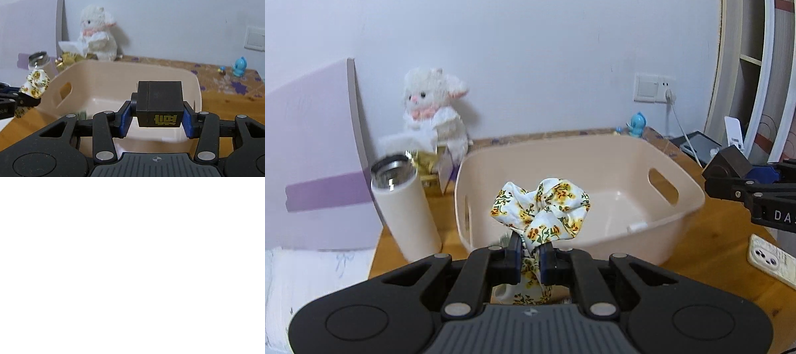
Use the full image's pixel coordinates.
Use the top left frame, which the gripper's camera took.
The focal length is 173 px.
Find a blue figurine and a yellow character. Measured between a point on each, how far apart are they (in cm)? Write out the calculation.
Blue figurine: pixel (239, 66), depth ≈ 56.4 cm
Yellow character: pixel (160, 120), depth ≈ 12.4 cm
Gap in the image plane ≈ 29.7 cm
Depth gap = 56.4 - 12.4 = 44.0 cm
Straight-line distance = √(gap in the image plane² + depth gap²) = √(29.7² + 44.0²) = 53.1 cm
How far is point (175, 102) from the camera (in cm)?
12.3
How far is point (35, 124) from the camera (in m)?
0.344
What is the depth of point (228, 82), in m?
0.547
